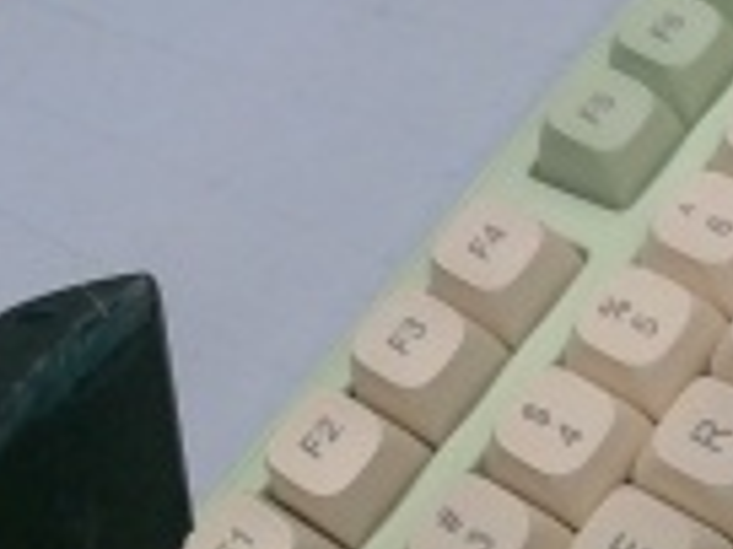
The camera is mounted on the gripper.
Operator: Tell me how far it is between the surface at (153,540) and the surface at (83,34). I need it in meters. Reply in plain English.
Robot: Straight-line distance, the surface at (153,540) to the surface at (83,34): 0.276 meters.
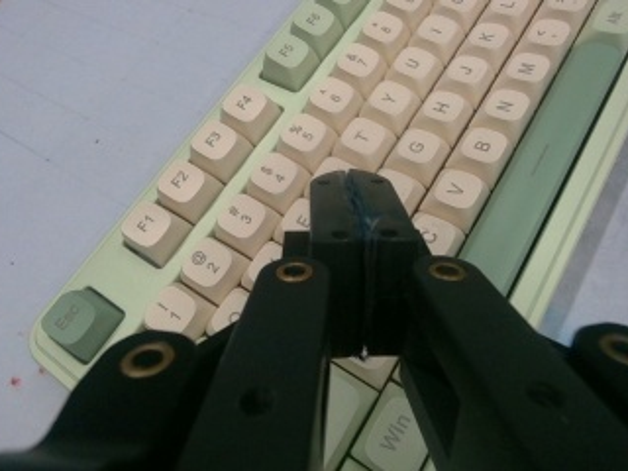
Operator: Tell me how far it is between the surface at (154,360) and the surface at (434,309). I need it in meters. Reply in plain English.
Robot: Straight-line distance, the surface at (154,360) to the surface at (434,309): 0.044 meters.
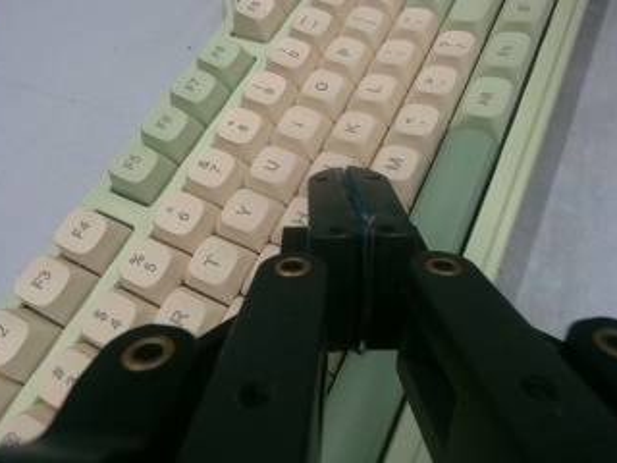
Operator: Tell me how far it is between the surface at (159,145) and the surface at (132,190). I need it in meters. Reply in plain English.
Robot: Straight-line distance, the surface at (159,145) to the surface at (132,190): 0.019 meters.
